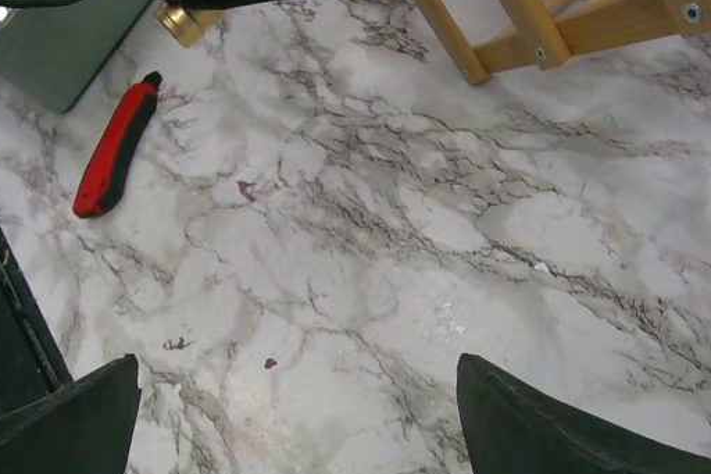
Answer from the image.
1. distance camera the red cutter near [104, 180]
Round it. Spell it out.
Forty-eight centimetres
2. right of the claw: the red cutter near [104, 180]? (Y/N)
N
